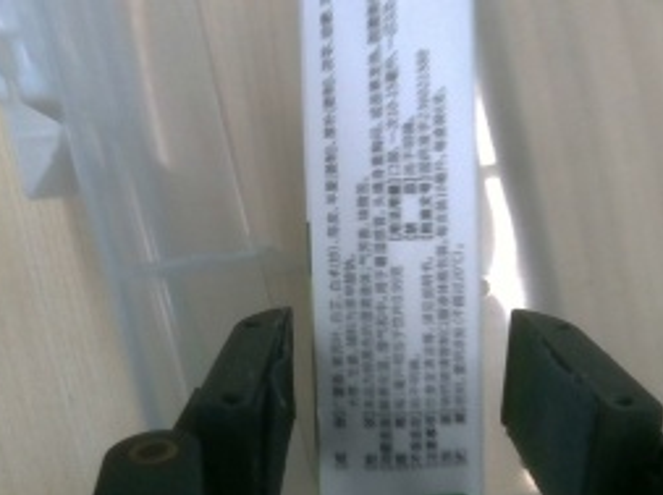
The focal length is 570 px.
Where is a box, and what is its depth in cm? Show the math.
Position in the image: (397, 326)
Endpoints: (315, 317), (477, 310)
Apparent size = sqrt((477 - 315)^2 + (317 - 310)^2) = 162 px
True size: about 2.5 cm
Distance = focal length * true size / apparent size = 570 * 2.5 / 162 = 8.8 cm
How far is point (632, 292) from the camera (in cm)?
18.9
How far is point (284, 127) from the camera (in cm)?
18.4
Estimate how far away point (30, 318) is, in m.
0.193
